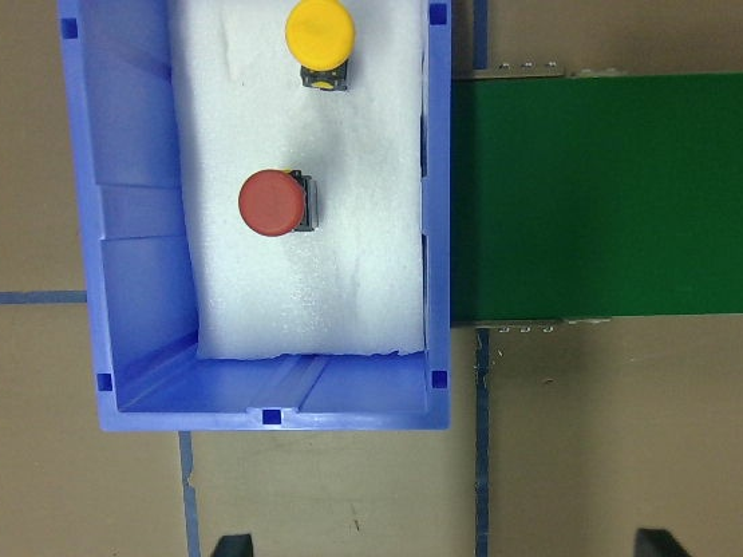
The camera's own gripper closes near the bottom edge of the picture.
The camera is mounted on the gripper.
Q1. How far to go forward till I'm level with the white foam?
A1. 29.1 centimeters

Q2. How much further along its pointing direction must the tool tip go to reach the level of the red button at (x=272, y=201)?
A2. 20.9 centimeters

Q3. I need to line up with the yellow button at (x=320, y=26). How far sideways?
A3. left: 5.3 centimeters

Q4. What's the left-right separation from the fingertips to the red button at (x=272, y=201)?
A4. left: 8.2 centimeters

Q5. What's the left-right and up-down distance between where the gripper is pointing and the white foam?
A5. left: 5.4 centimeters, up: 5.0 centimeters

